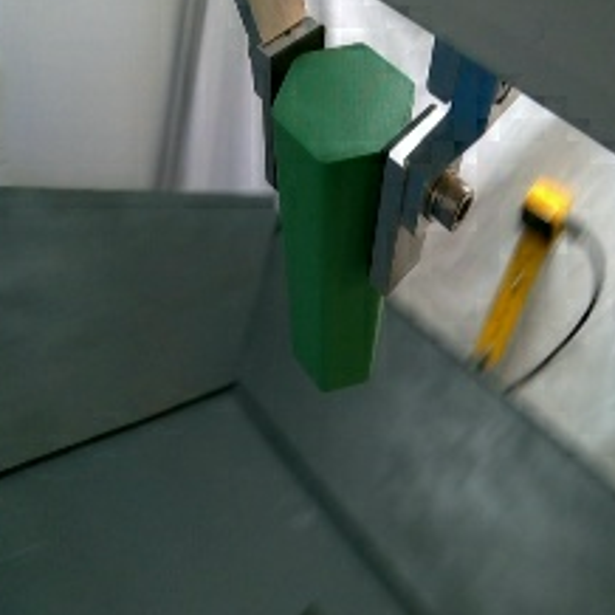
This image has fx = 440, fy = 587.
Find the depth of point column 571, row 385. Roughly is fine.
Close to 0.52 meters.
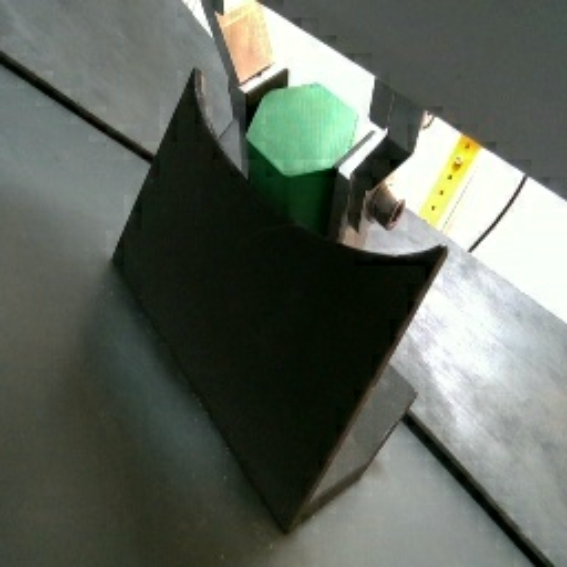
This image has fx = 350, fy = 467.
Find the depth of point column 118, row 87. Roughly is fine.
Close to 0.39 meters.
